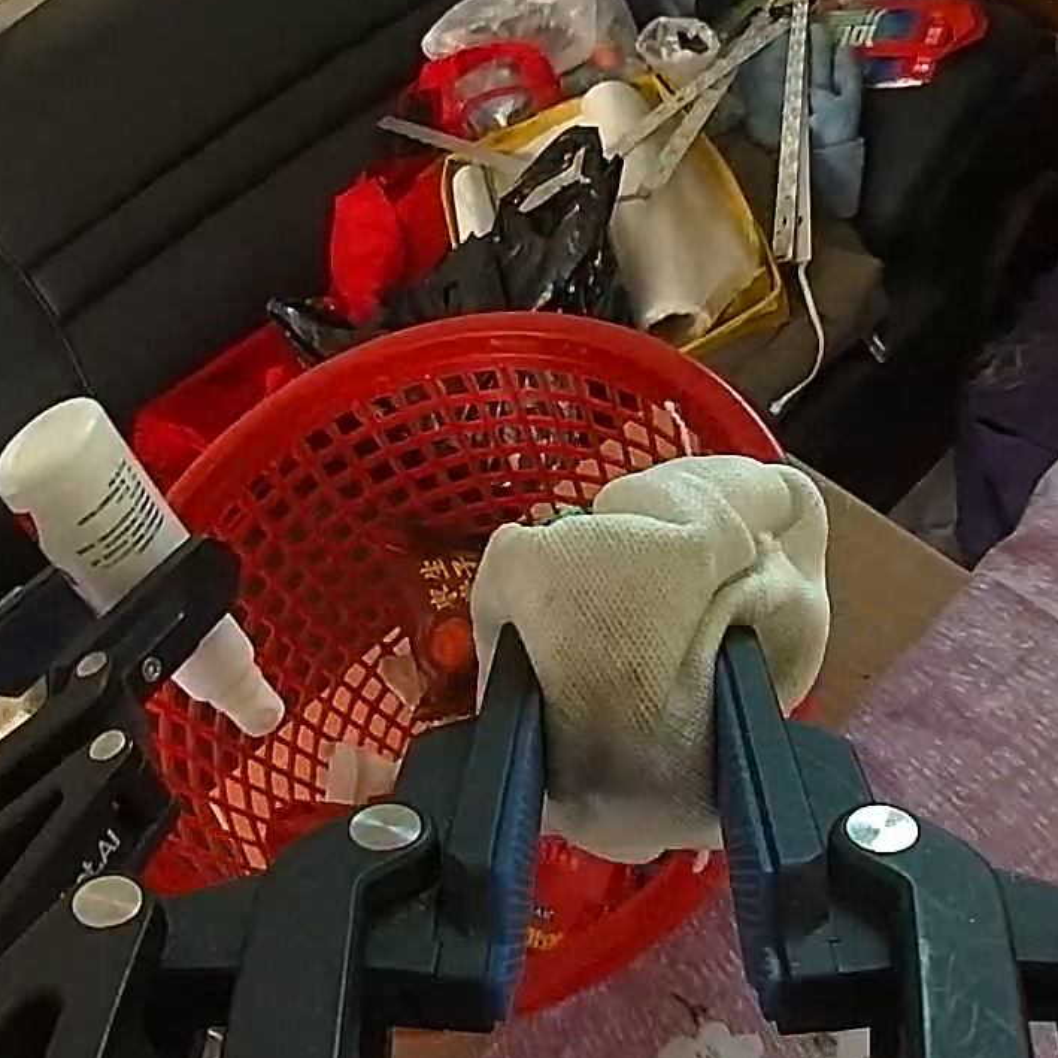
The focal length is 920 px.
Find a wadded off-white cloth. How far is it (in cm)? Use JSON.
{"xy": [621, 599], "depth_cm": 10.5}
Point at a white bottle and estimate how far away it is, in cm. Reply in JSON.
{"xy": [99, 518], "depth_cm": 16.5}
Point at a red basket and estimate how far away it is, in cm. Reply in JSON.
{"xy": [472, 424], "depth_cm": 30.3}
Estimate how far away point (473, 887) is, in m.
0.073
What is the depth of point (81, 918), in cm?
6.1
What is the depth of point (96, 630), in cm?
15.7
